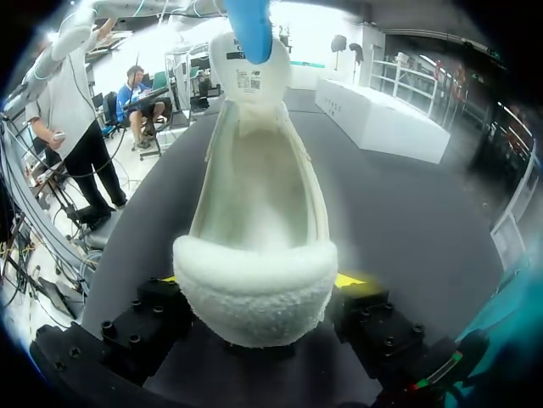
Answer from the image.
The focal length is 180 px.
The range from the camera to the point at (192, 197) is 21.1 cm.
The point at (147, 231) is at a depth of 17.3 cm.
The image puts the point at (303, 319) at a depth of 6.1 cm.
A string stretched from the point at (293, 72) to the point at (147, 231) would measure 97.4 cm.
